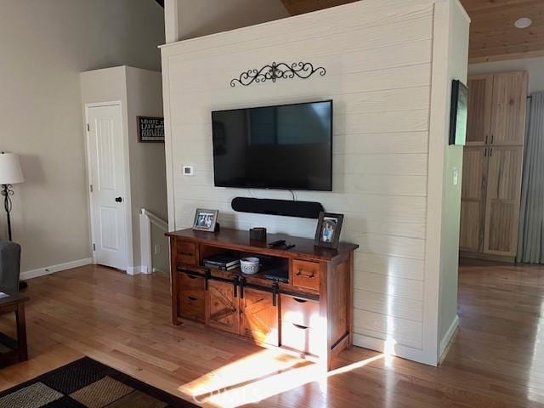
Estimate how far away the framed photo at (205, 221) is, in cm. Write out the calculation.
Edges: (193, 222), (217, 222)
Real size across the line of sight ~ 20.1 cm
Apparent size = 217 - 193 = 24 px
Focal length ~ 430 px
Distance = focal length * real size / apparent size = 430 * 20.1 / 24 = 360.1 cm
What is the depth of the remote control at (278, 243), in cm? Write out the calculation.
Edges: (268, 245), (286, 242)
Real size across the line of sight ~ 12.3 cm
Apparent size = sqrt((286 - 268)**2 + (245 - 242)**2) = 18 px
Distance = focal length * real size / apparent size = 430 * 12.3 / 18 = 293.8 cm
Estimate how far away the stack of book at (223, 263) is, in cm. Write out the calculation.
Edges: (203, 260), (239, 263)
Real size across the line of sight ~ 27.5 cm
Apparent size = sqrt((239 - 203)**2 + (263 - 260)**2) = 36 px
Distance = focal length * real size / apparent size = 430 * 27.5 / 36 = 328.5 cm
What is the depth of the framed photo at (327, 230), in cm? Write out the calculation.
Edges: (332, 213), (325, 247)
Real size across the line of sight ~ 23.9 cm
Apparent size = sqrt((332 - 325)**2 + (247 - 213)**2) = 35 px
Distance = focal length * real size / apparent size = 430 * 23.9 / 35 = 293.6 cm
